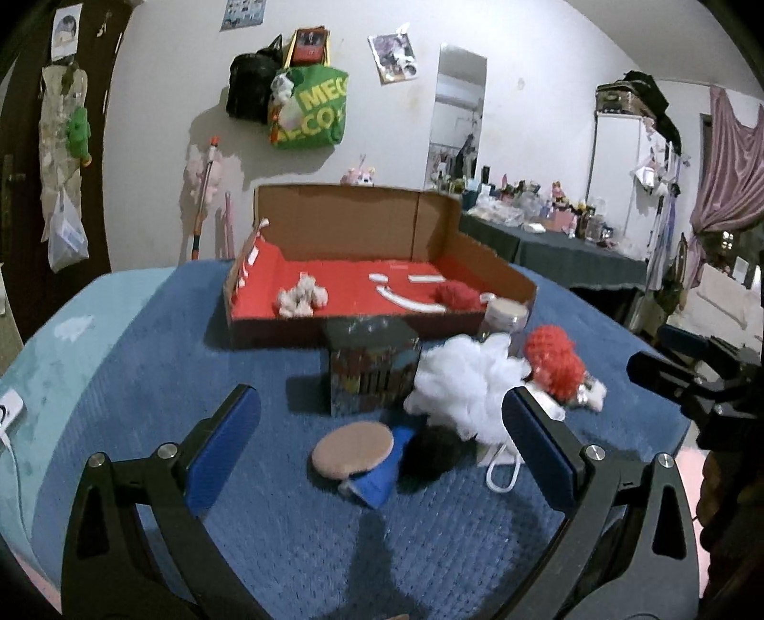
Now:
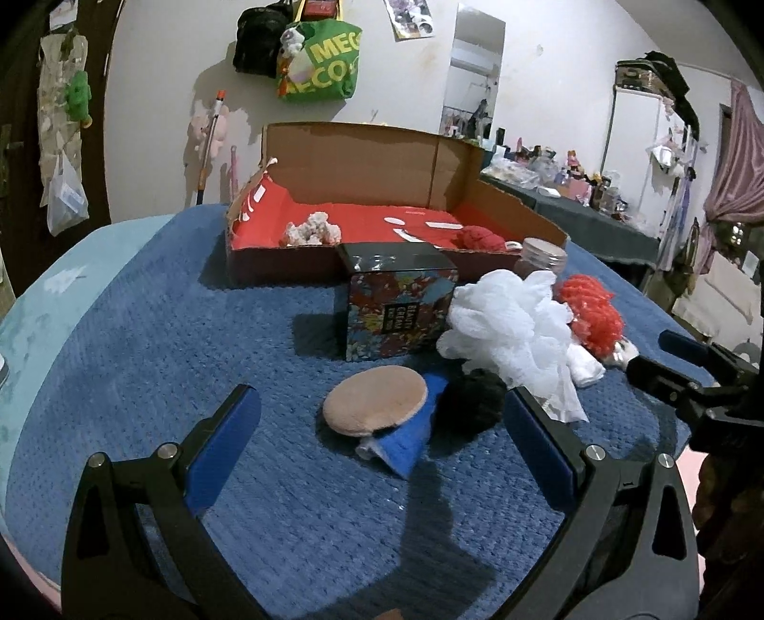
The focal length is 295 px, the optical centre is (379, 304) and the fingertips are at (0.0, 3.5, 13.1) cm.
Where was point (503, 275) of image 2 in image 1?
[462, 342]
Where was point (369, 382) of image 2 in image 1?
[348, 435]
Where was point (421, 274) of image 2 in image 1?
[388, 348]
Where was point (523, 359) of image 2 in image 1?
[476, 415]
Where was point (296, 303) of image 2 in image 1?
[289, 365]
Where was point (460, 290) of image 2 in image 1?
[424, 356]
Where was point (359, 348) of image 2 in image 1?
[342, 406]
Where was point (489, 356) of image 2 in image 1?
[447, 414]
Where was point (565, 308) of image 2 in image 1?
[519, 365]
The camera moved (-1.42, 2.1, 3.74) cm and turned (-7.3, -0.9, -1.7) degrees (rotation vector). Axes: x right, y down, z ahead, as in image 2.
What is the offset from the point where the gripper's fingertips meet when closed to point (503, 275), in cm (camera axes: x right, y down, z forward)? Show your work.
Same point in image 1: (462, 342)
Lens distortion: too large to triangulate
Estimated depth ≈ 16.8 cm
Right of the camera ≈ 7.6 cm
Down from the camera ≈ -1.8 cm
From the fingertips = (right, down, depth) − fingertips = (7.6, -1.8, 16.8) − (0.0, 3.5, 13.1) = (7.6, -5.3, 3.7) cm
Would the fingertips close on that exact spot? no
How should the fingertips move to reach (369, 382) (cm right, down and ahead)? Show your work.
Same point in image 1: (348, 435)
Lens distortion: too large to triangulate
Estimated depth ≈ 15.1 cm
Right of the camera = (x − centre x) × depth ÷ focal length = (369 − 379) × 15.1 ÷ 295 = -0.5 cm
Down from the camera = (y − centre y) × depth ÷ focal length = (382 − 304) × 15.1 ÷ 295 = 4.0 cm
From the fingertips = (right, down, depth) − fingertips = (-0.5, 4.0, 15.1) − (0.0, 3.5, 13.1) = (-0.5, 0.5, 2.0) cm
Would the fingertips close on that exact spot? no
